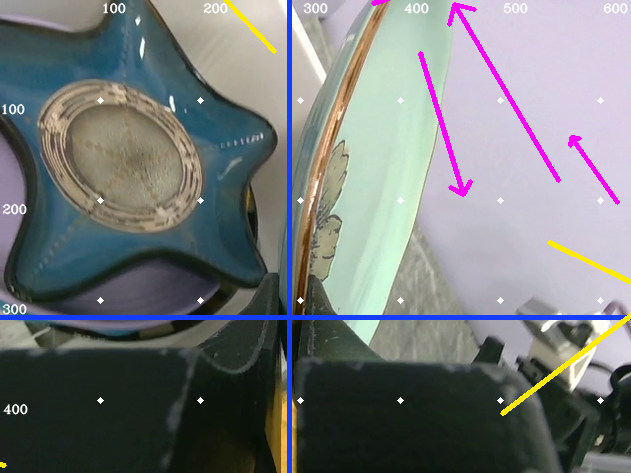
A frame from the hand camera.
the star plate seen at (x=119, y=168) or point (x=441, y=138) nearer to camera star plate seen at (x=119, y=168)
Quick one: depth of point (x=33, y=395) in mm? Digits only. 32
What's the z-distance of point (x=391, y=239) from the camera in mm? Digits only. 241
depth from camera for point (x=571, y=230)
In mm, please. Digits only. 610
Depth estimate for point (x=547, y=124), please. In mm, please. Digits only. 569
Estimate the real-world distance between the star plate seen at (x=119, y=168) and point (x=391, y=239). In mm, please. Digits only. 179
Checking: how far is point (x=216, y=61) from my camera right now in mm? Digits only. 350
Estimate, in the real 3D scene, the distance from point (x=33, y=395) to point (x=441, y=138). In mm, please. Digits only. 702
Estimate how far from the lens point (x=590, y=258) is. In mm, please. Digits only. 613
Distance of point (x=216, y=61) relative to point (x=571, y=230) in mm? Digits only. 583
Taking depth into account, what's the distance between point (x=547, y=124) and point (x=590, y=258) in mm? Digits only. 228
